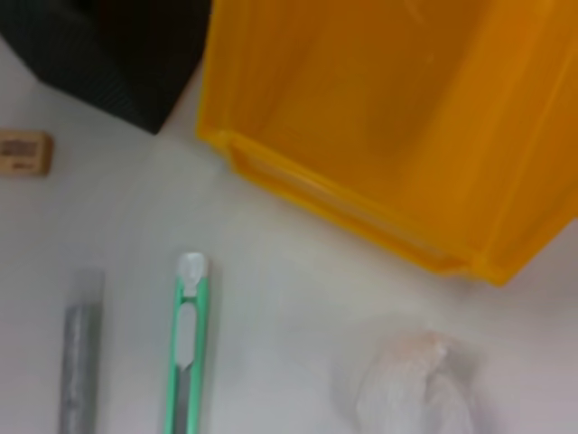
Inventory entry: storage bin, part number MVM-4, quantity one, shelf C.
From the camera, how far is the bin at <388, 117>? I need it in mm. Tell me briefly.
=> It's about 295 millimeters away.
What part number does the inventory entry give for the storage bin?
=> MVM-4
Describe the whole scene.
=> A yellow-orange plastic bin and a black container sit at the top of a pale surface. Below them are a small tan block with dark markings, a grey tube-like object, and a slim green and white tool. A crumpled, whitish translucent item lies near the bottom right, and the picture is somewhat blurry.
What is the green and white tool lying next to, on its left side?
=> It is lying next to a grey, tube-like object.
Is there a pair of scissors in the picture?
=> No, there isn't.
